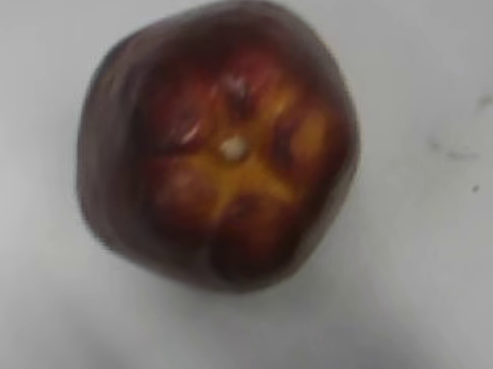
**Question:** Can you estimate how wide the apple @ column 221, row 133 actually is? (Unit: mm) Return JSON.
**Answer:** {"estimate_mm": 67}

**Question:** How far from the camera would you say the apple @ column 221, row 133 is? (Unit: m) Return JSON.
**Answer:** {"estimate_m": 0.159}

